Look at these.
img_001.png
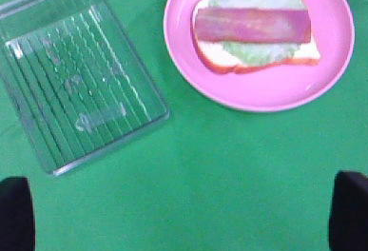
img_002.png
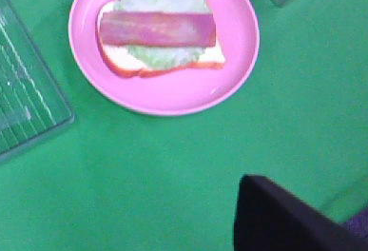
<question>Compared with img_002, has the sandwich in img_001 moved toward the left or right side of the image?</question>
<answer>right</answer>
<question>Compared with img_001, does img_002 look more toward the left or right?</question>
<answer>right</answer>
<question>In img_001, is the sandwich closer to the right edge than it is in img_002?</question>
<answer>yes</answer>
